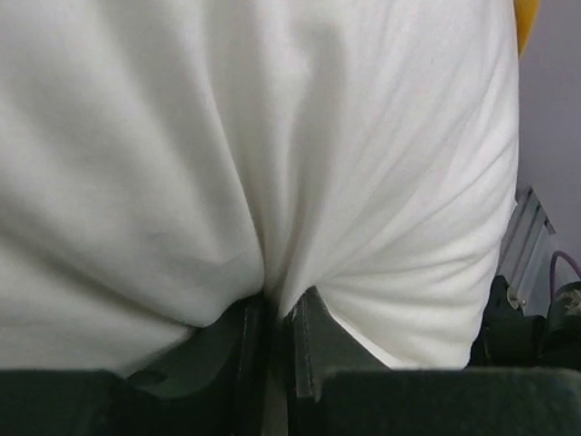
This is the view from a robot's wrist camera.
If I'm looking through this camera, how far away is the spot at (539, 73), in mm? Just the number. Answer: 640
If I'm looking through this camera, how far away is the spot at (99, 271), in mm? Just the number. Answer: 93
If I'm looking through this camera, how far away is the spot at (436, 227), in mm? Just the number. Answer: 146
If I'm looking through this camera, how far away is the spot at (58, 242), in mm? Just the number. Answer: 88
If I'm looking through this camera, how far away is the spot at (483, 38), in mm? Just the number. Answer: 150
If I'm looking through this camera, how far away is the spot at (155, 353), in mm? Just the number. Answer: 101
